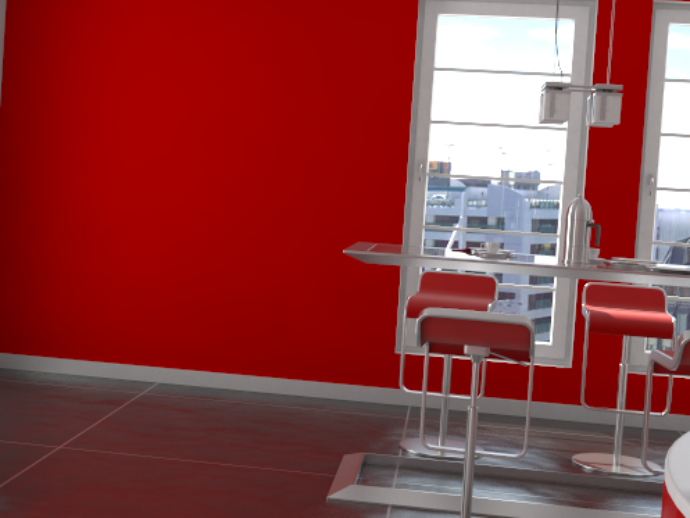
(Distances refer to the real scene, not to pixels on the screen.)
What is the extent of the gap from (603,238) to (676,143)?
690 millimetres

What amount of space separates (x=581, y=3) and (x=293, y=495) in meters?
3.61

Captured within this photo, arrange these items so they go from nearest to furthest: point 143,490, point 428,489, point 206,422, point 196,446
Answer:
point 143,490 → point 428,489 → point 196,446 → point 206,422

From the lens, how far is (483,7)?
23.6 feet

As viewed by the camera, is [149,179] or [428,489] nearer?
[428,489]

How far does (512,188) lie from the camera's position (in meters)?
7.26

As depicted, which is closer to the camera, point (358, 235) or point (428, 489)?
point (428, 489)

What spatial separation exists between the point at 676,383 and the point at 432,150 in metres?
1.90

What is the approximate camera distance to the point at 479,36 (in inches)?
285

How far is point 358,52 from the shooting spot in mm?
7169

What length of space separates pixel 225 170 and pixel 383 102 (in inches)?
40.0

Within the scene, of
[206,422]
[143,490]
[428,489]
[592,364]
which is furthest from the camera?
[592,364]

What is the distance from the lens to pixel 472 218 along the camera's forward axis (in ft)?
23.9

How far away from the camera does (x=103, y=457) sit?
5359 mm

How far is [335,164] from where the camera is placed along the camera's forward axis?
722 cm

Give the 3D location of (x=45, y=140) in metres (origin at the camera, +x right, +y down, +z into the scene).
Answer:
(-1.82, -0.72, 7.36)

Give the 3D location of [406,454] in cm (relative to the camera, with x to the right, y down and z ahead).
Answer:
(29, 93, 592)

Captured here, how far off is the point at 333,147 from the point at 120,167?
1.30 metres

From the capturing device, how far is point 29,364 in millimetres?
7422

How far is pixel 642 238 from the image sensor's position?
283 inches

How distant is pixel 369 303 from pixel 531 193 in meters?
1.13

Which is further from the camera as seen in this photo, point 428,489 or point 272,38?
point 272,38

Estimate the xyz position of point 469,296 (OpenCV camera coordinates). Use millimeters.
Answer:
(616, 184, 6194)
